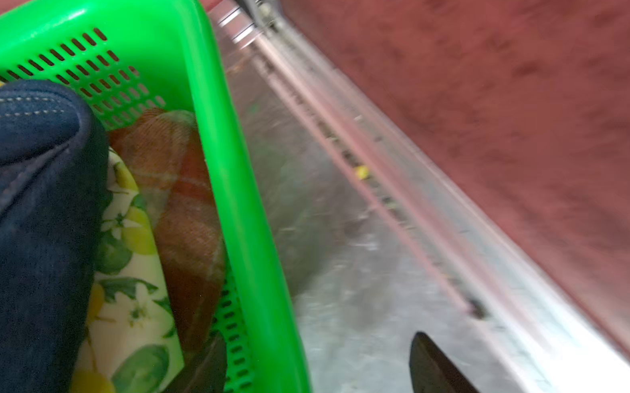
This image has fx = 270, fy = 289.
Point (287,236) is farther from the camera than point (457,59) by 4.1 centimeters.
Looking at point (114,319) and point (383,109), the one further back is point (383,109).
The range from the camera to point (196,68) is 12.0 centimeters.
The depth at point (433,111) is 19.4 centimeters.
The depth of point (447,124) is 18.9 centimeters.
